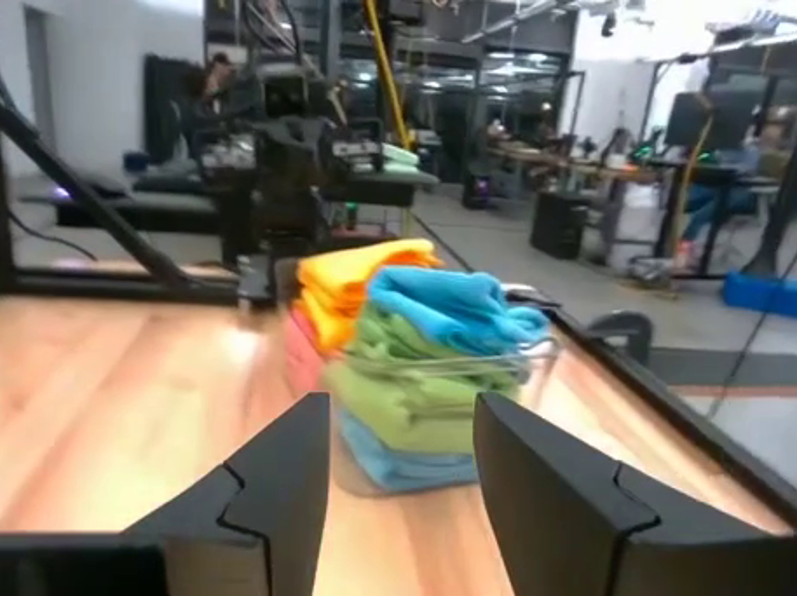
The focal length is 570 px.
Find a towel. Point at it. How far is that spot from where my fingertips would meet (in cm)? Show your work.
Where the fingertips would meet: at (411, 415), depth ≈ 10.9 cm
Towel: at (452, 304), depth ≈ 40.1 cm
Forward = object depth − fingertip depth = 40.1 − 10.9 = 29.2 cm
Right of the fingertips ≈ 5.7 cm
Down from the fingertips ≈ -2.8 cm
Distance = √(forward² + right² + down²) = √(29.2² + 5.7² + (-2.8)²) = 29.9 cm
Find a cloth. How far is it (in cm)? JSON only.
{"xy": [335, 272], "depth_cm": 49.0}
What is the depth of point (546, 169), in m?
5.516
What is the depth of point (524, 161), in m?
5.584
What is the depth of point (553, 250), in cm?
514.0
